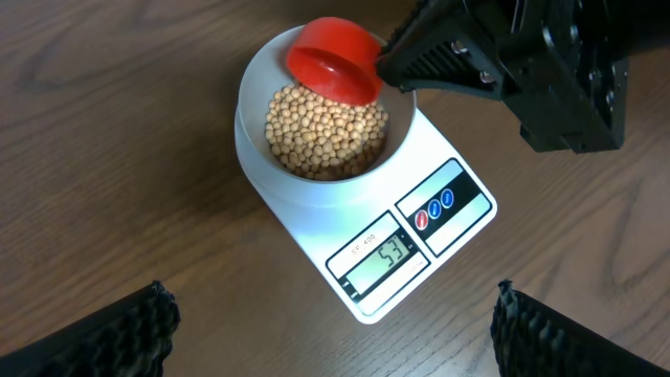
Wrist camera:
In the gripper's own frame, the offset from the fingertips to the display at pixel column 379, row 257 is 3 cm right, 9 cm down and 15 cm forward.
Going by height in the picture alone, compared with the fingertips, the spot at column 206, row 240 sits higher.
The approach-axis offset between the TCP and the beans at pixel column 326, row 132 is 17 cm.
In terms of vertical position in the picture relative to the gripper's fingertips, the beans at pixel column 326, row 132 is further up.
